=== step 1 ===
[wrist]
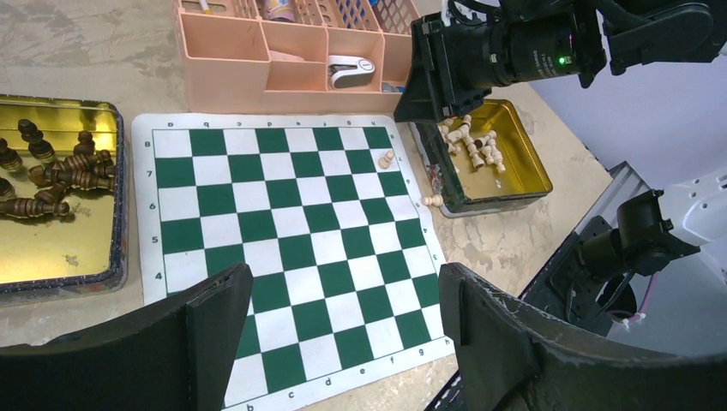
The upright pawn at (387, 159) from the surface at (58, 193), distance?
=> 356 mm
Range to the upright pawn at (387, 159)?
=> 504 mm
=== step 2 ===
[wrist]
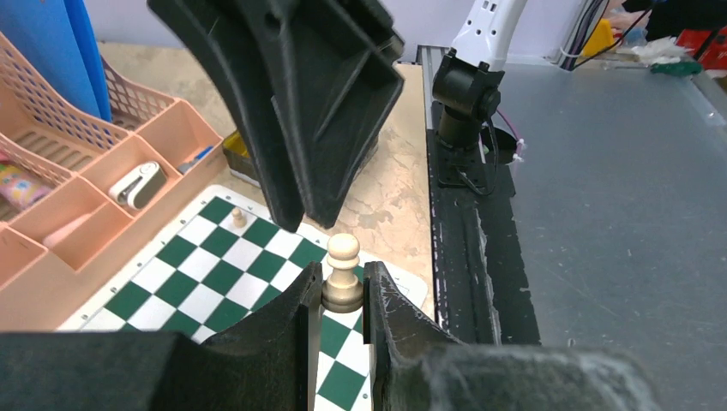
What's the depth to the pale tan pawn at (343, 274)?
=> 130 mm
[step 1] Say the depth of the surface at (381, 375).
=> 381 mm
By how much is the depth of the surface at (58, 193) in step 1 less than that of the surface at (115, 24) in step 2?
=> 431 mm
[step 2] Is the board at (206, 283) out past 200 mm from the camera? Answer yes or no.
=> yes
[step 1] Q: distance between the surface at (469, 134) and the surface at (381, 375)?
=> 392 mm
